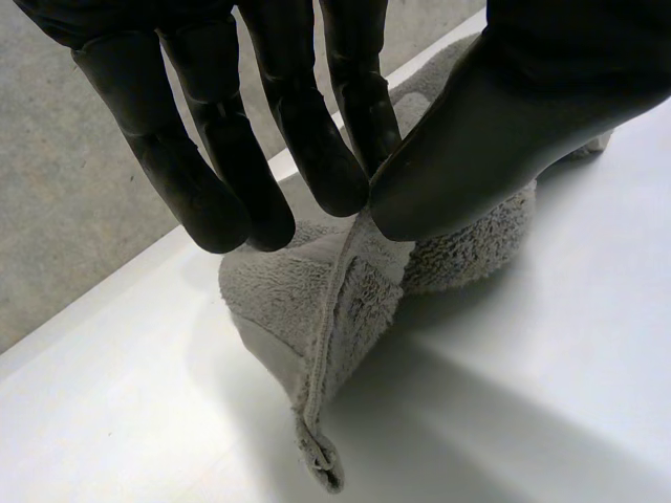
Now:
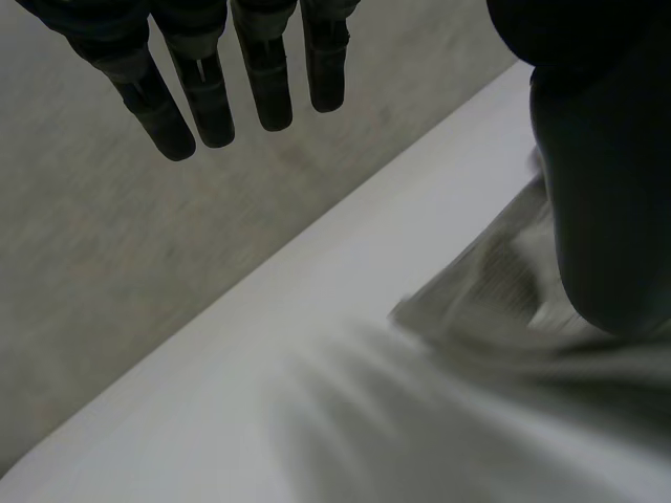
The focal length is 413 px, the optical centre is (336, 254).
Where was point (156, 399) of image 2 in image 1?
[122, 298]
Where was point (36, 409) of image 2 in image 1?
[1, 319]
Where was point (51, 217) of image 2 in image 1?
[12, 135]
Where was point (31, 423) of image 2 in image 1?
out of view
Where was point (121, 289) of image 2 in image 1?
[83, 211]
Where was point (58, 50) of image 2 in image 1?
out of view
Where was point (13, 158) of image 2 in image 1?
out of view
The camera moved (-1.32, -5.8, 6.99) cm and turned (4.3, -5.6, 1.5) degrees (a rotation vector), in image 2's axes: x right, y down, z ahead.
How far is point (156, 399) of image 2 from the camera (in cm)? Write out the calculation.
Match in image 1: (122, 298)
Lens distortion: small
With the camera's turn undone = (122, 298) rotated by (-4.3, 5.6, -1.5) degrees = (170, 332)
Parallax in y = 332 - 399 = -67 px
Pixels from centre = 332 - 254 = 78 px
Depth = (focal length * move down - pixels from centre * move ahead) / parallax = (413 * (-5.8) - 78 * 6.99) / (-67) = (-2395.4 - 545.22) / (-67) = -2940.62 / (-67) = 43.9 cm
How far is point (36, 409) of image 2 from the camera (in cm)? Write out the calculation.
Match in image 1: (1, 319)
Lens distortion: small
With the camera's turn undone = (1, 319) rotated by (-4.3, 5.6, -1.5) degrees = (61, 353)
Parallax in y = 353 - 409 = -56 px
Pixels from centre = 353 - 254 = 99 px
Depth = (focal length * move down - pixels from centre * move ahead) / parallax = (413 * (-5.8) - 99 * 6.99) / (-56) = (-2395.4 - 692.01) / (-56) = -3087.41 / (-56) = 55.1 cm
